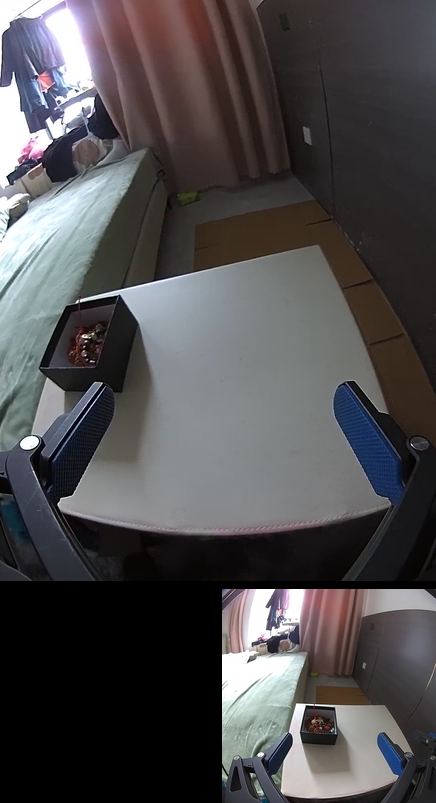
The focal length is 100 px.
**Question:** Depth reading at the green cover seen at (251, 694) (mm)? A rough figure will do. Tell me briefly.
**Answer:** Around 455 millimeters.

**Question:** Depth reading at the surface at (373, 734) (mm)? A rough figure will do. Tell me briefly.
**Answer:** Around 320 millimeters.

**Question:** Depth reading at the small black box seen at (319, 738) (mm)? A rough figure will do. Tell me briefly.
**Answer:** Around 259 millimeters.

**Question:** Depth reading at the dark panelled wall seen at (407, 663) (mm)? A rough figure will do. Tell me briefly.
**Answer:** Around 591 millimeters.

